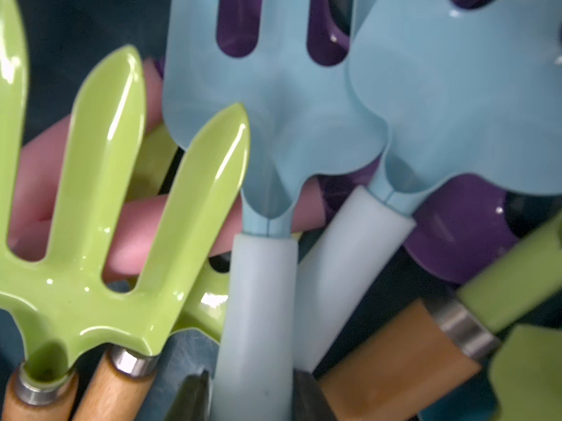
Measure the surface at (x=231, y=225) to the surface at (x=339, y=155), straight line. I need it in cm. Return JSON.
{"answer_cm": 3.5}

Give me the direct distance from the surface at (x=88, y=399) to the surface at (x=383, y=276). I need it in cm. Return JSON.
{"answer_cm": 10.9}

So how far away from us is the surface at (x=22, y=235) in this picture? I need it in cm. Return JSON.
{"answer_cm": 8.5}

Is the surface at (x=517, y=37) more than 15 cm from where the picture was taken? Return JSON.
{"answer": false}

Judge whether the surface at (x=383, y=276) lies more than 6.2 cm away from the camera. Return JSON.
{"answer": true}

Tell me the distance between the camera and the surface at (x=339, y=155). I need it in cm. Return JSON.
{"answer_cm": 9.2}

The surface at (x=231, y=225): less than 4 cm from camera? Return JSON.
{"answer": false}

